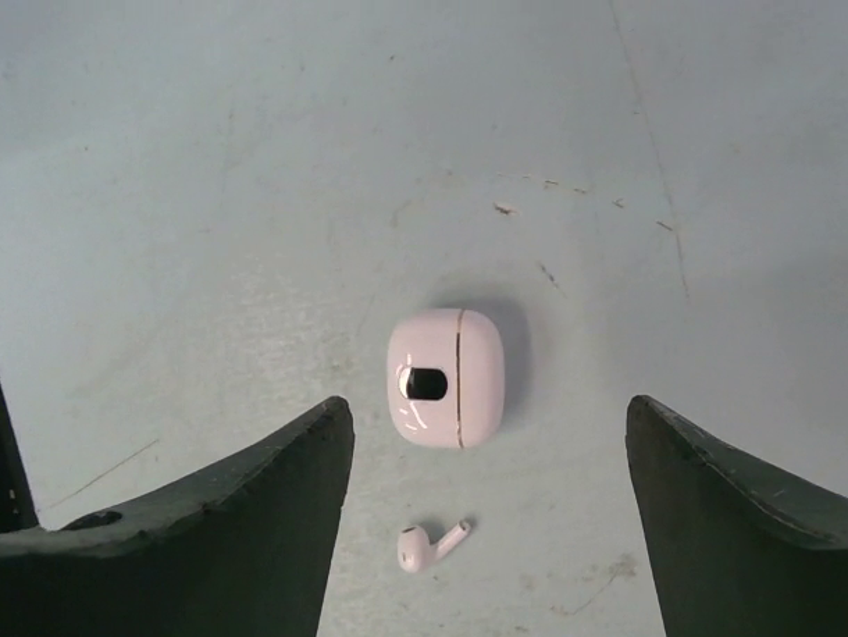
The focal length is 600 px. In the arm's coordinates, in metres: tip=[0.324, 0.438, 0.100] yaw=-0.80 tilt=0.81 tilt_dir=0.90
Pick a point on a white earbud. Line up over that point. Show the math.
White earbud: at (420, 552)
Spot straight below the gripper: (520, 360)
Gap right in the picture ≈ -0.041 m
Gap up in the picture ≈ -0.079 m
Picture right, in the arm's axes = (cos(yaw), sin(yaw)) = (cos(-0.80), sin(-0.80)) = (0.697, -0.717)
Picture up, in the arm's axes = (-sin(yaw), cos(yaw)) = (0.717, 0.697)
Move = gap right · picture right + gap up · picture up = -0.041 · (0.697, -0.717) + (-0.079) · (0.717, 0.697) = (-0.085, -0.026) m
New position = tip + move = (0.324, 0.438) + (-0.085, -0.026) = (0.239, 0.412) m
Length of the move = √((-0.085)² + (-0.026)²) = 0.089 m
Lined up before moving (within 0.02 m)? 0.089 ≥ 0.02, so no
